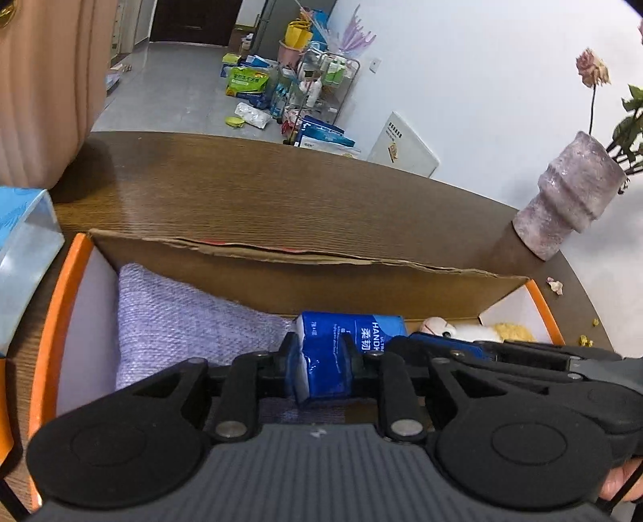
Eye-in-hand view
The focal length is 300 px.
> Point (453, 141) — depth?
36.2 inches
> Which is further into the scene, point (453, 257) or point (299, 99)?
point (299, 99)
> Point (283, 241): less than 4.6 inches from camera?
no
